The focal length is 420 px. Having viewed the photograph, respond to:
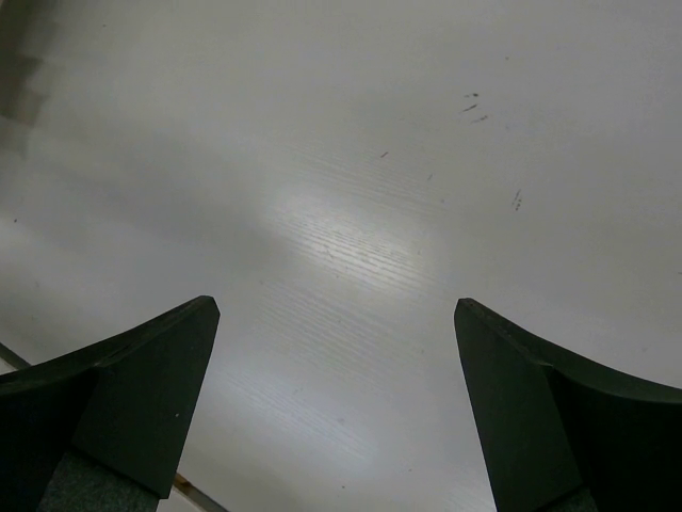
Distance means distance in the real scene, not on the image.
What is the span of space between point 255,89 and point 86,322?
0.313 metres

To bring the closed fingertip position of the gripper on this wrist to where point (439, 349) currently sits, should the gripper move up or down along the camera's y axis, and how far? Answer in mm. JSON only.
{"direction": "down", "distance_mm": 56}

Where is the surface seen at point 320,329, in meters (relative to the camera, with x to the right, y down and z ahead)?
(-0.026, 0.066, 0.363)

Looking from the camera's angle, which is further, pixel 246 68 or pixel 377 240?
pixel 246 68

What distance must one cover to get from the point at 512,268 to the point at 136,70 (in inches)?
18.61

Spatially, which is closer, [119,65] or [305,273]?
[305,273]

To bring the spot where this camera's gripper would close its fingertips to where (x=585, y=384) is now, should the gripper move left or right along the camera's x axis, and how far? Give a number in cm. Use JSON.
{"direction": "right", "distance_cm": 4.7}

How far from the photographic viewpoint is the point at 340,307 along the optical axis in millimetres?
360

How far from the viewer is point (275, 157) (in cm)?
40.6

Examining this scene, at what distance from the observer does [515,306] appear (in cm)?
31.3

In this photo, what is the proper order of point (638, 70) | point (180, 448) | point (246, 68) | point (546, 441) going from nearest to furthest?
1. point (546, 441)
2. point (180, 448)
3. point (638, 70)
4. point (246, 68)

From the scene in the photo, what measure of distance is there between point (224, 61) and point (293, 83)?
0.095 meters

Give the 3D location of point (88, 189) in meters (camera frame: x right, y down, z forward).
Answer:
(-0.308, -0.075, 0.487)

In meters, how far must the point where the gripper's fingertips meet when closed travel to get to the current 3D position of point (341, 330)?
0.213

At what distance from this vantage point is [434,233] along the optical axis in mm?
343

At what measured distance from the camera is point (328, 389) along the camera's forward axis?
1.155 feet

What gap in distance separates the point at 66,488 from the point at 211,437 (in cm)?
34.3

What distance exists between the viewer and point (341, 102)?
0.391 m

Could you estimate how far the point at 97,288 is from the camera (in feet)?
1.505

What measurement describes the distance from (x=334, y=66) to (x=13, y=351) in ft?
1.615

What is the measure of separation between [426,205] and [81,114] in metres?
0.449

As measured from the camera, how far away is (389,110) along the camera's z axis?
37.3cm

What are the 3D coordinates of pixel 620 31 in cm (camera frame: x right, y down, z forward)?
(20.8, -17.0, 31.8)

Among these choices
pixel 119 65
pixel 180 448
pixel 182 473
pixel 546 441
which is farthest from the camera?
pixel 119 65

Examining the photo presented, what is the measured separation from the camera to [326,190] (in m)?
0.382

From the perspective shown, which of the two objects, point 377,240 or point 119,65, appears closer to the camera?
point 377,240

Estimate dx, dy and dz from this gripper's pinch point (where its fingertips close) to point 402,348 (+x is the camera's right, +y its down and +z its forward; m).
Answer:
(0.047, 0.058, 0.188)
